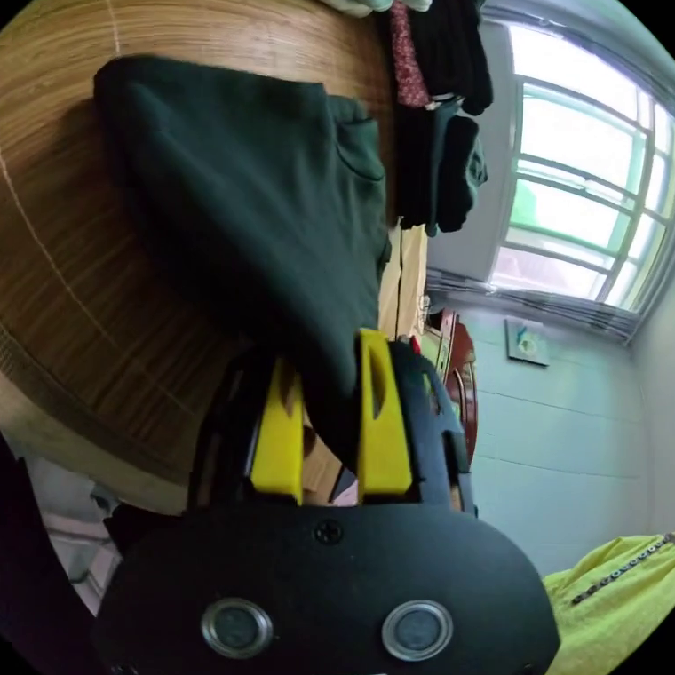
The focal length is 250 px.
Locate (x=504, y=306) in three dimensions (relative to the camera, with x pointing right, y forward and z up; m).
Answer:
(1.937, 2.545, 0.353)

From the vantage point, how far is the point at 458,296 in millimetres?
2702

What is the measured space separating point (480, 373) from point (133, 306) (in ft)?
8.447

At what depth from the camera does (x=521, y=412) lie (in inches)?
72.37

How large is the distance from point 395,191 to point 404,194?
26 millimetres

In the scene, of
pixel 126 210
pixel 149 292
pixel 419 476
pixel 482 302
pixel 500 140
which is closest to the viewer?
pixel 419 476

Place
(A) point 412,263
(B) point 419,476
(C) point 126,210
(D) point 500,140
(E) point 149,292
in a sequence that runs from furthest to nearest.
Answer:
(D) point 500,140, (A) point 412,263, (E) point 149,292, (C) point 126,210, (B) point 419,476

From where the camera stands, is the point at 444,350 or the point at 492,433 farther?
the point at 444,350

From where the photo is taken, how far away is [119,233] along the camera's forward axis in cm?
8.9

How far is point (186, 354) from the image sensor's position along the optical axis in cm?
14.4

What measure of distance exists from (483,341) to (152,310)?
283.6cm

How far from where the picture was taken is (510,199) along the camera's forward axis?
1.815m

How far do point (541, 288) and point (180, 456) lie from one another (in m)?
3.360

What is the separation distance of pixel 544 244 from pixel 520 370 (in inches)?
53.14

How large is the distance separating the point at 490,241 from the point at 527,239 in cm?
43.1

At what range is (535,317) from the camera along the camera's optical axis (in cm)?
241.0

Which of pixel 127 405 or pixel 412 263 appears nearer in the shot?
pixel 127 405

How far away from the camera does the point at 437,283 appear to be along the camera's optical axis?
265.6 cm

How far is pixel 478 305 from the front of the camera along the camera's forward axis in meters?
2.688

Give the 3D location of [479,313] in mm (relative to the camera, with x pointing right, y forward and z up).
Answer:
(1659, 2673, 273)

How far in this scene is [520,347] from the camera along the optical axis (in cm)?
224.7

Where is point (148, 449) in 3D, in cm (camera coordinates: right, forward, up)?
(-11.9, 12.1, -7.1)

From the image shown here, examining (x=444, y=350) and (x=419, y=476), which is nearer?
(x=419, y=476)
